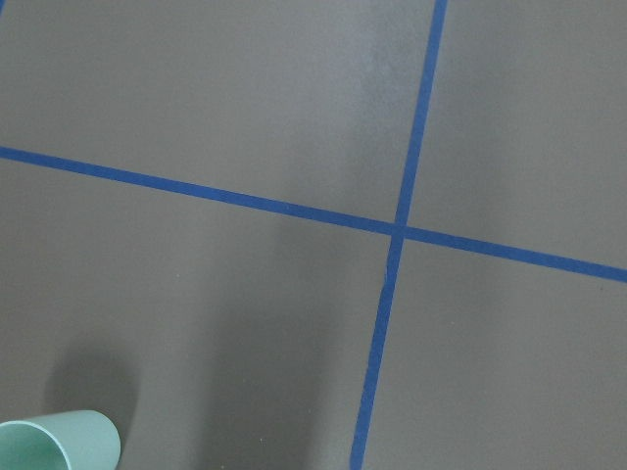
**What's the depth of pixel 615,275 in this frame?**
Around 14.0 inches.

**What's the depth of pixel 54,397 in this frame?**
Around 14.3 inches.

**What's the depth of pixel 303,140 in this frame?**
Around 15.2 inches.

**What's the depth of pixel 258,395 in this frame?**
Around 14.0 inches.

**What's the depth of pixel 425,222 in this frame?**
Around 14.5 inches.

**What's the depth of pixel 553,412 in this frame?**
Around 13.5 inches.

